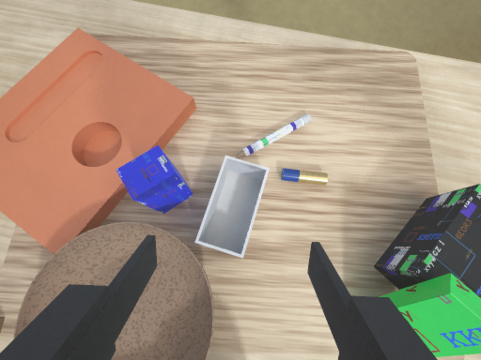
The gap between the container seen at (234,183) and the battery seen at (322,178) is 18 mm.
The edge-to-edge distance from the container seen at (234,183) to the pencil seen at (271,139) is 10 mm.
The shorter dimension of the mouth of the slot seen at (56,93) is 30 mm.
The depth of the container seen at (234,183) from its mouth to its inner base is 39 mm.
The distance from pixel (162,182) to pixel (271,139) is 143 mm.
